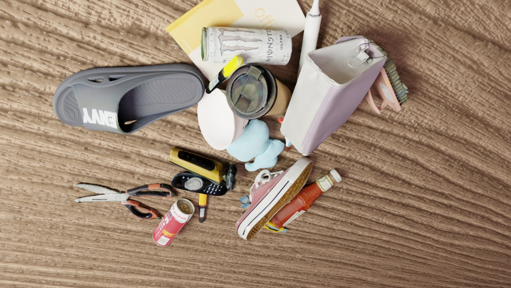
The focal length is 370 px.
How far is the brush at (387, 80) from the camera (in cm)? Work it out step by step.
Opposite edges: (390, 57), (376, 113)
Physical span across the line of sight ≈ 11.3 cm
Span in pixels = √((390 - 376)² + (113 - 57)²) = 58 px
Depth = focal length × physical span / span in pixels = 370 × 11.3 / 58 = 72.1 cm
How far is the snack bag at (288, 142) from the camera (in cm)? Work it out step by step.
Opposite edges: (278, 117), (290, 150)
Physical span across the line of sight ≈ 7.5 cm
Span in pixels = √((290 - 278)² + (150 - 117)²) = 35 px
Depth = focal length × physical span / span in pixels = 370 × 7.5 / 35 = 79.3 cm
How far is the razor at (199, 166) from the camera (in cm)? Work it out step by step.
Opposite edges: (171, 149), (235, 180)
Physical span across the line of sight ≈ 15.6 cm
Span in pixels = √((235 - 171)² + (180 - 149)²) = 71 px
Depth = focal length × physical span / span in pixels = 370 × 15.6 / 71 = 81.3 cm
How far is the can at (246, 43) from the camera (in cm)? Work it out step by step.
Opposite edges: (201, 44), (291, 47)
Physical span across the line of sight ≈ 15.1 cm
Span in pixels = √((291 - 201)² + (47 - 44)²) = 90 px
Depth = focal length × physical span / span in pixels = 370 × 15.1 / 90 = 62.1 cm
